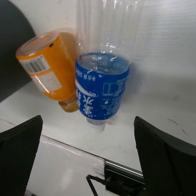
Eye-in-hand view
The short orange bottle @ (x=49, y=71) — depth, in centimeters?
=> The camera is 20.3 cm from the short orange bottle @ (x=49, y=71).
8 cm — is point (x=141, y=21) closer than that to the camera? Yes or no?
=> No.
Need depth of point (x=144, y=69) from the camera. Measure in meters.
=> Somewhere near 0.215 m.
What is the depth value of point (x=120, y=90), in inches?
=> It's about 7.6 in away.
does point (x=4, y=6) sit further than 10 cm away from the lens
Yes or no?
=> Yes.
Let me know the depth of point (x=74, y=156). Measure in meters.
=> Maybe 0.406 m.
